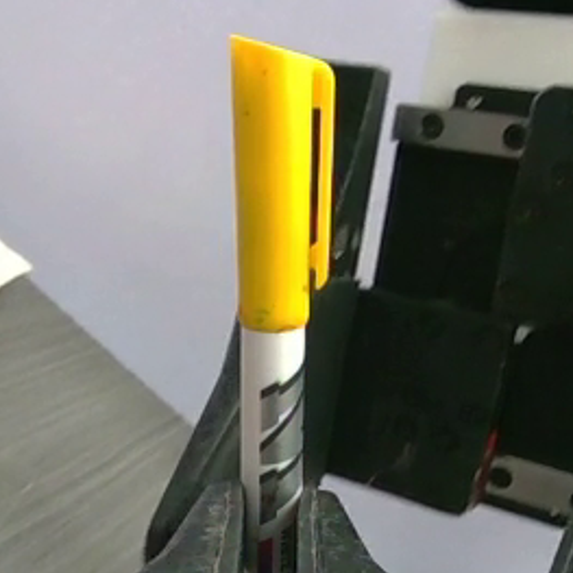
- longest dimension the yellow cap @ (282,90)
Use a full sentence.
- The actual length of the yellow cap @ (282,90) is close to 39 mm.
- Let me know the depth of the yellow cap @ (282,90). Use a full sentence.
- As far as I can tell, the yellow cap @ (282,90) is 116 mm from the camera.
